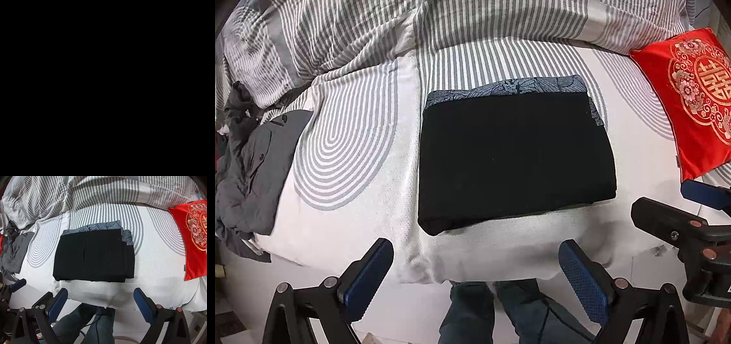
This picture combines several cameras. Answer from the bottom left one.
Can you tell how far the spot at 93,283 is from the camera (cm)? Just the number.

27.6

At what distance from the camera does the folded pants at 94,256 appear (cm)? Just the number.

24.4

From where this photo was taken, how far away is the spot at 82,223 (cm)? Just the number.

35.3

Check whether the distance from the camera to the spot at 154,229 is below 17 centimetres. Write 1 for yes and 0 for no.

0

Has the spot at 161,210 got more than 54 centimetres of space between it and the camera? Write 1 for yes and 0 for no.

0

